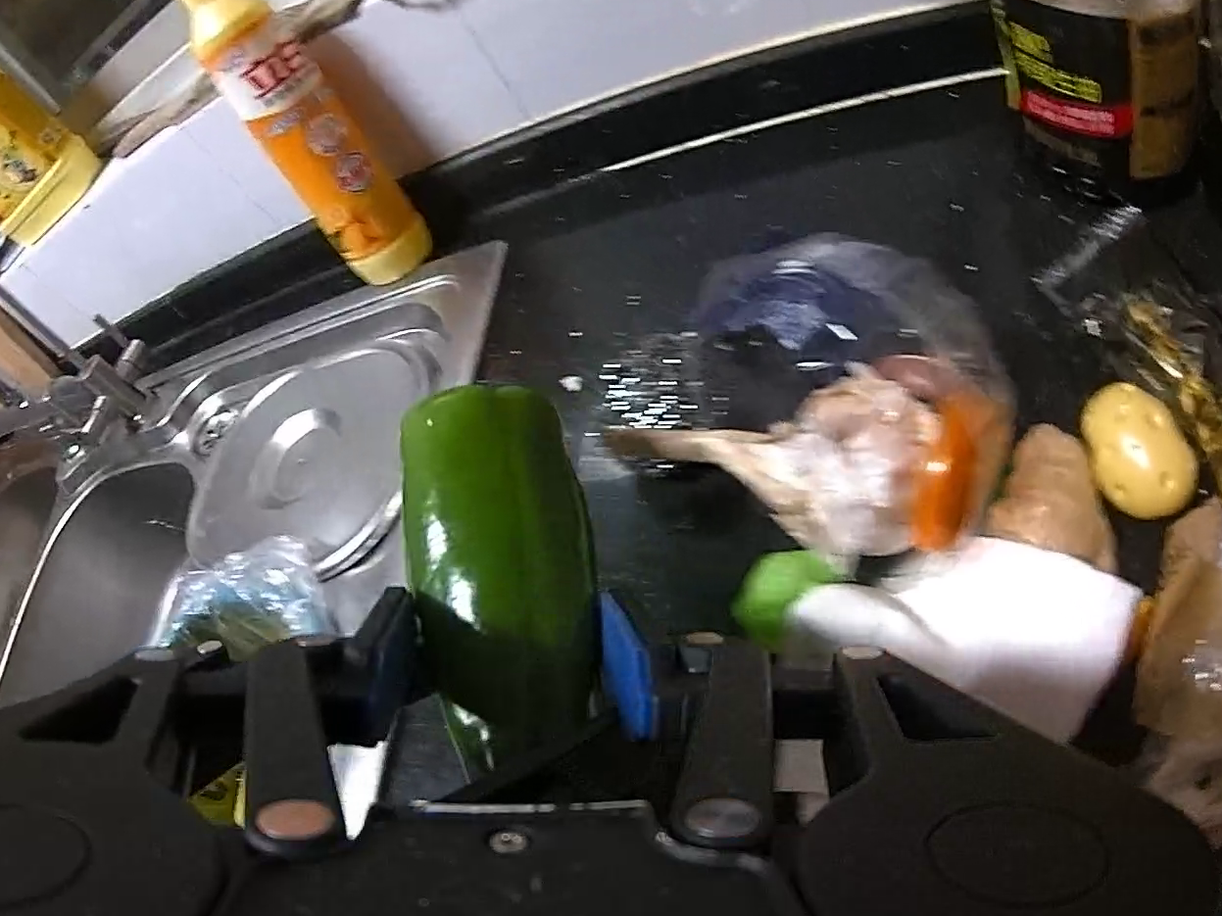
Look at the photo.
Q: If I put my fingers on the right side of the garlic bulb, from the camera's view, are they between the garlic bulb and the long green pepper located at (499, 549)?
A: No.
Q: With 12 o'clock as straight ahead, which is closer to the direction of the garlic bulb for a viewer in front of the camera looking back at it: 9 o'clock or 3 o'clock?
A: 9 o'clock.
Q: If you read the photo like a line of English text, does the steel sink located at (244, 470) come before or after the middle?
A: Before.
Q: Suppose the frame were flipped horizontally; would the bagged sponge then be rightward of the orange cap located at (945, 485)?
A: Yes.
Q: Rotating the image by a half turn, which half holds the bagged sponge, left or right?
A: Right.
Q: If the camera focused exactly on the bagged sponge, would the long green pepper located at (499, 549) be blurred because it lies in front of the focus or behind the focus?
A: In front of the focus.
